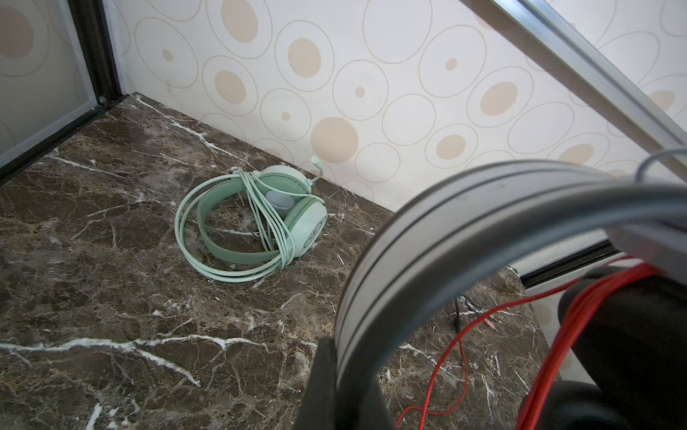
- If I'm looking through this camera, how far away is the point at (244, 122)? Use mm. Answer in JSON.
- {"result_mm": 511}
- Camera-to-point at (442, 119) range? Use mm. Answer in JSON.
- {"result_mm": 474}
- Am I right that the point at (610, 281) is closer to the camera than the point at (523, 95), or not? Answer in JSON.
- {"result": true}
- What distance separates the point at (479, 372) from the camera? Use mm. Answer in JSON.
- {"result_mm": 490}
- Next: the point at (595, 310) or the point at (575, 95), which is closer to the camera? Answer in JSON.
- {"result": "point at (595, 310)"}
